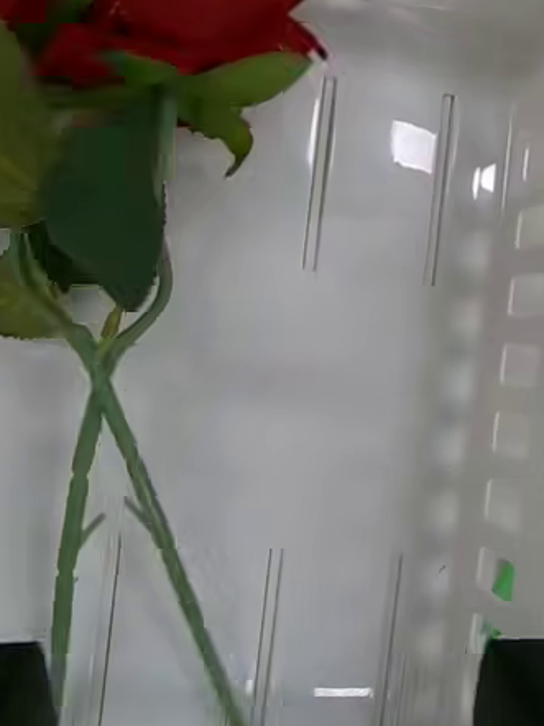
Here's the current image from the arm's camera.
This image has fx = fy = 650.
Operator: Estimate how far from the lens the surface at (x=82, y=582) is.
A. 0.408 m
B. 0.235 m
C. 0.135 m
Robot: B. 0.235 m
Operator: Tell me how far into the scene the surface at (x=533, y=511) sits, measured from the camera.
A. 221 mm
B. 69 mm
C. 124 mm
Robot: A. 221 mm
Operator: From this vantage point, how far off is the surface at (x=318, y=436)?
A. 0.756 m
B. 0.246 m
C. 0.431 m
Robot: B. 0.246 m
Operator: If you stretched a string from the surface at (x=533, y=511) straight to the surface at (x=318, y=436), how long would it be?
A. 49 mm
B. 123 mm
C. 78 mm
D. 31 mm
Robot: C. 78 mm
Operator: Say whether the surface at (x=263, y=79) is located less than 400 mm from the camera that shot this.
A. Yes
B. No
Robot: A. Yes
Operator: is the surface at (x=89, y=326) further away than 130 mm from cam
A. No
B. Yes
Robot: B. Yes
